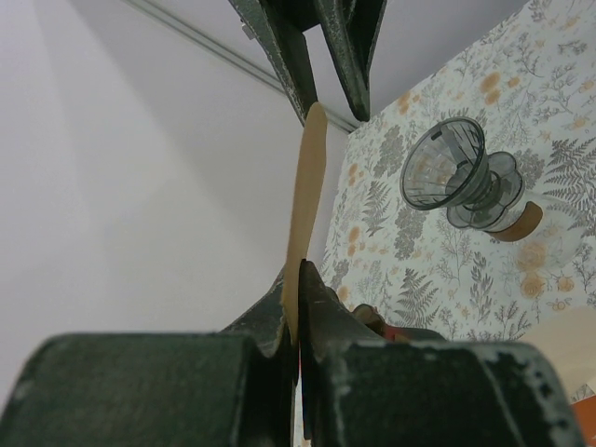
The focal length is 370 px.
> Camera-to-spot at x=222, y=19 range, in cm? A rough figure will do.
89 centimetres.
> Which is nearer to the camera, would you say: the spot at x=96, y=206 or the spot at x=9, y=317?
The spot at x=9, y=317.
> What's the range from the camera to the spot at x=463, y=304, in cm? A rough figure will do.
53 centimetres.
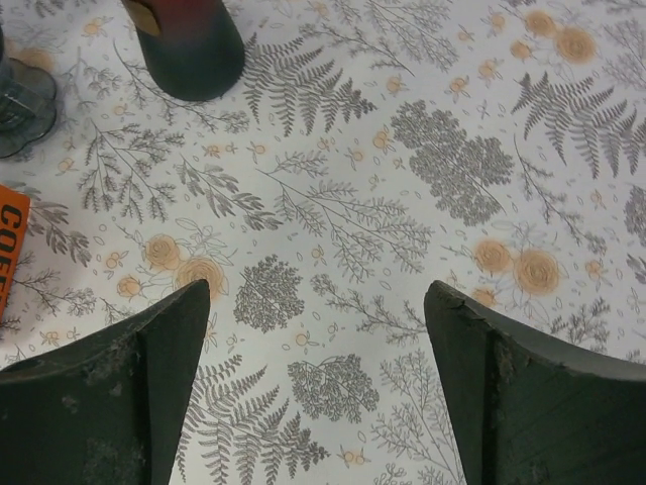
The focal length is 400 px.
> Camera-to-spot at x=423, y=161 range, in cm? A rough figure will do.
36 centimetres.
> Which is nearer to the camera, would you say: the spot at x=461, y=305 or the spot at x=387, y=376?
The spot at x=461, y=305.
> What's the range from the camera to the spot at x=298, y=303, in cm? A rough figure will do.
33 centimetres.
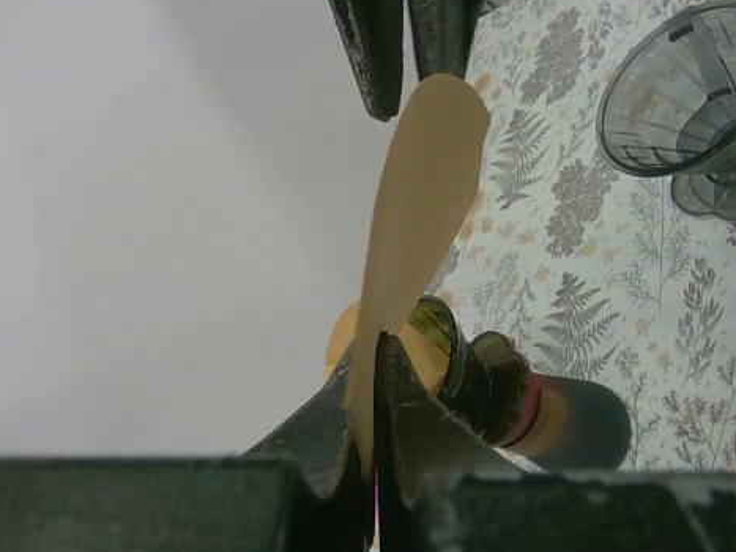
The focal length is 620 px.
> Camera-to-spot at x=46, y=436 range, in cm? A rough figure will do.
65 centimetres.
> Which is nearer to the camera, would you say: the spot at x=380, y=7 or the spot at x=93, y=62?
The spot at x=380, y=7.
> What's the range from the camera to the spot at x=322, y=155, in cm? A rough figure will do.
86 centimetres.
